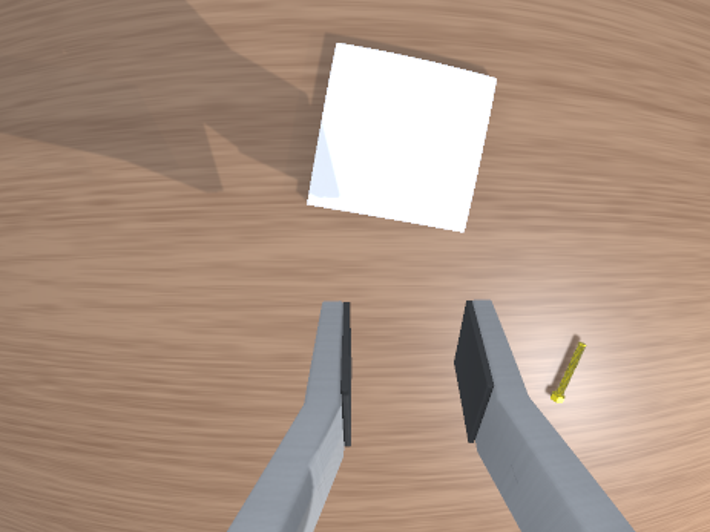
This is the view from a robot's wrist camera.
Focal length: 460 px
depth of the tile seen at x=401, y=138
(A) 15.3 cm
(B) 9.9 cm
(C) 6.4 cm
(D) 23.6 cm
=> A
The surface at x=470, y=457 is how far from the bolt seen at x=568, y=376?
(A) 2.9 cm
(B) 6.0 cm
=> B
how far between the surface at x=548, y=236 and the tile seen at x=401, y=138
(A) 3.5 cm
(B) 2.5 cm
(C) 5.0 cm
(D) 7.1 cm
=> D
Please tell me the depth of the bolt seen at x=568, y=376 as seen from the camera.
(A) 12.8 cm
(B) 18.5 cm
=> B
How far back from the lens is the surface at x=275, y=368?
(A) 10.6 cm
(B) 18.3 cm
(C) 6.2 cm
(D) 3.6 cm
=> B
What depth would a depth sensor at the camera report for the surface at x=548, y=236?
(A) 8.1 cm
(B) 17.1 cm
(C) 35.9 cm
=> B
